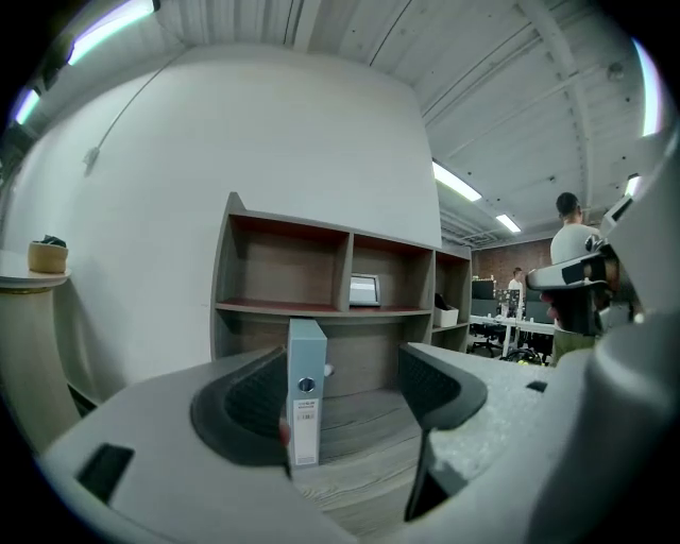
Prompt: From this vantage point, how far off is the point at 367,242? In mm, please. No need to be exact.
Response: 485 millimeters.

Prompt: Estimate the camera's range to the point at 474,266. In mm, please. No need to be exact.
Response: 4535 millimeters.

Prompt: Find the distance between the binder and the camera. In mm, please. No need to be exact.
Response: 222 millimeters.

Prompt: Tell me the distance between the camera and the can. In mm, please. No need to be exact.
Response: There isn't a can in this view.

